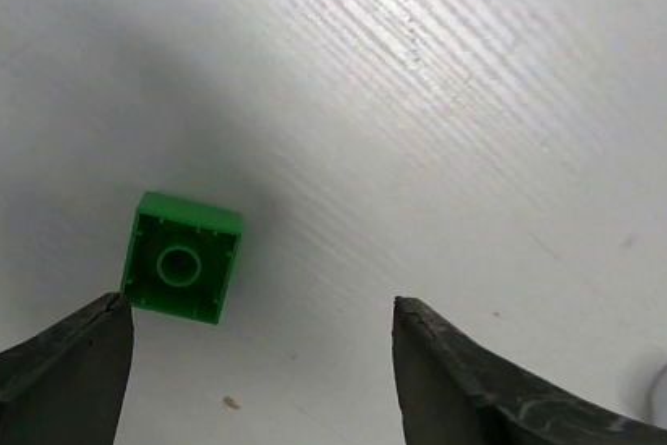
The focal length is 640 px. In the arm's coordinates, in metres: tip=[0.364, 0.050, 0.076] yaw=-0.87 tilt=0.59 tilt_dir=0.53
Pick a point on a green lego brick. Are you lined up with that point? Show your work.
Green lego brick: pixel (185, 241)
Going straight down, the gripper lands at: (247, 230)
Error right in the picture ≈ -0.019 m
Error up in the picture ≈ 0.003 m
Picture right, in the arm's axes = (cos(yaw), sin(yaw)) = (cos(-0.87), sin(-0.87)) = (0.645, -0.764)
Picture up, in the arm's axes = (-sin(yaw), cos(yaw)) = (0.764, 0.645)
Move = error right × picture right + error up × picture up = -0.019 × (0.645, -0.764) + 0.003 × (0.764, 0.645) = (-0.010, 0.016) m
New position = tip + move = (0.364, 0.050) + (-0.010, 0.016) = (0.354, 0.066) m
Length of the move = √((-0.010)² + 0.016²) = 0.019 m
Lined up (within 0.02 m)? 0.019 < 0.02, so yes
